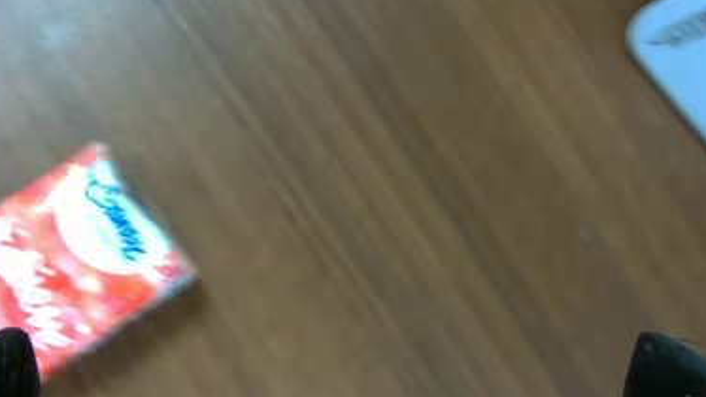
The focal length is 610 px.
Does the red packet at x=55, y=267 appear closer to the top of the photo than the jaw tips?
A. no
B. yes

B

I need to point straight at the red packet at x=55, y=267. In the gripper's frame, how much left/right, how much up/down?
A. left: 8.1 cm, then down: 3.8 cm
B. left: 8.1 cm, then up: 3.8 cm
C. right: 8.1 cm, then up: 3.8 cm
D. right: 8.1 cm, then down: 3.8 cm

A

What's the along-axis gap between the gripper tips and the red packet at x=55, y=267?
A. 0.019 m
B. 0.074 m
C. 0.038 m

B

